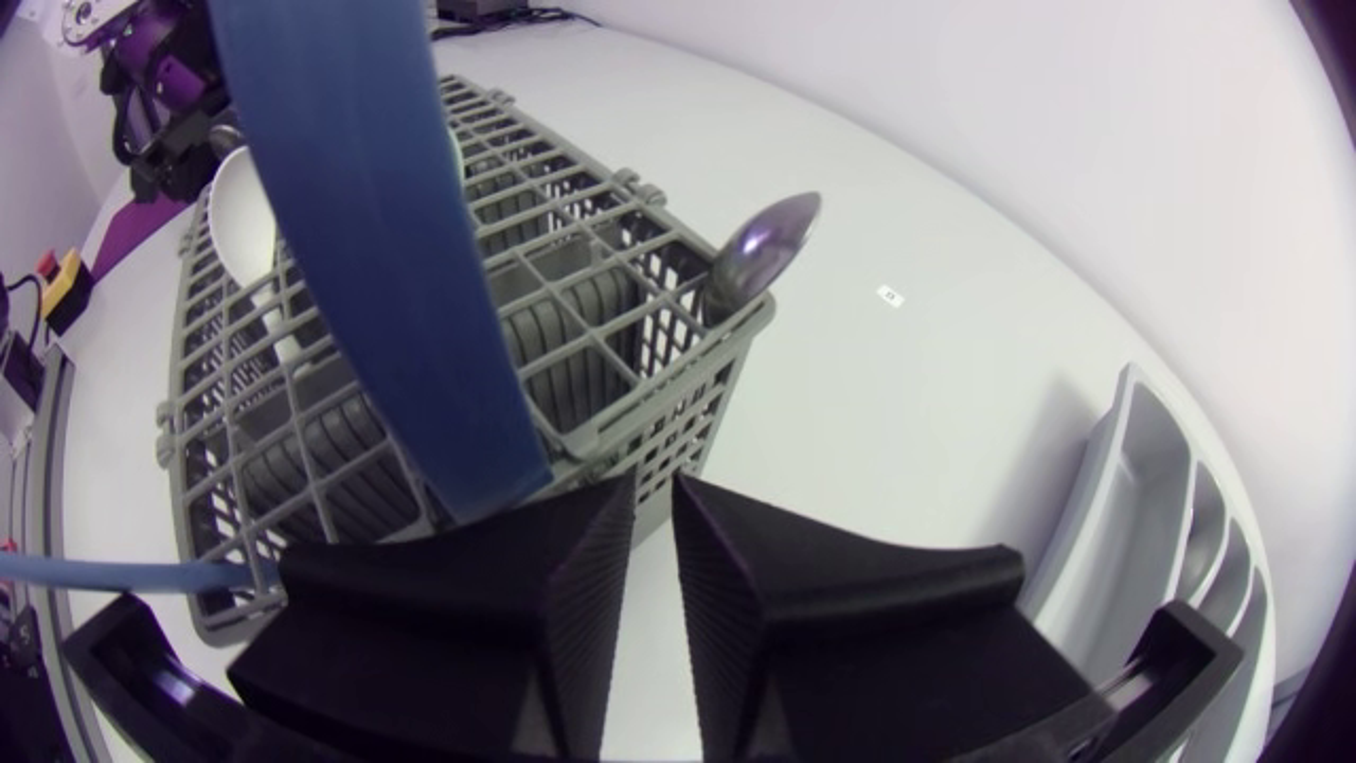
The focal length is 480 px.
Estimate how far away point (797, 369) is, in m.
0.252
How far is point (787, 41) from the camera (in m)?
0.503
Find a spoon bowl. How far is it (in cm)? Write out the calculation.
Position in the image: (768, 244)
Opposite edges: (738, 229), (780, 271)
Span in pixels = √((780 − 738)² + (271 − 229)²) = 59 px
True span ≈ 1.7 cm
Depth = focal length × true span ÷ span in pixels = 480 × 1.7 ÷ 59 = 13.8 cm
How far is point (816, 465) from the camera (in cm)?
21.7
